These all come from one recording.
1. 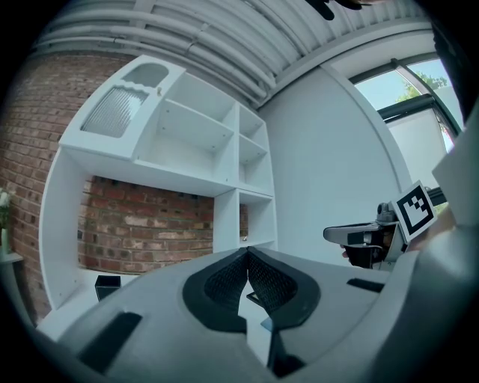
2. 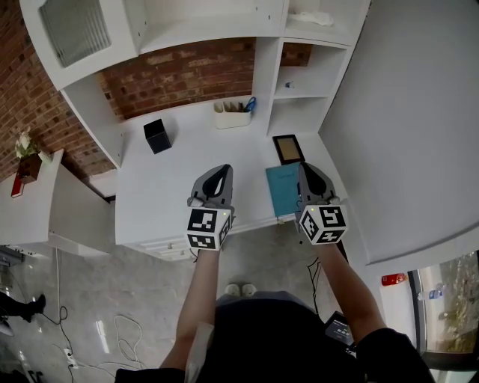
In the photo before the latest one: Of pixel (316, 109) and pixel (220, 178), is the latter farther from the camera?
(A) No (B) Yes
(A) No
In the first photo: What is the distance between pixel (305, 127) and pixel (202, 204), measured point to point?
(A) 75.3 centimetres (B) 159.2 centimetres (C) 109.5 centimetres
(C) 109.5 centimetres
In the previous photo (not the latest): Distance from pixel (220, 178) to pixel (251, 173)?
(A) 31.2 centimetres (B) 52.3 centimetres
(A) 31.2 centimetres
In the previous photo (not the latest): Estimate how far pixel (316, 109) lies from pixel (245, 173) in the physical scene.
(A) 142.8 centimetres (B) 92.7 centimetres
(B) 92.7 centimetres
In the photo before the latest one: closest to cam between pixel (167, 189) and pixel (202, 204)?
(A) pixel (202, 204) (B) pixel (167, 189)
(B) pixel (167, 189)
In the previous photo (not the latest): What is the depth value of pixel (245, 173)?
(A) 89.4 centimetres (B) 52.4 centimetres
(A) 89.4 centimetres
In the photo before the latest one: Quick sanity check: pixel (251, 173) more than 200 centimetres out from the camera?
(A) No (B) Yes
(A) No
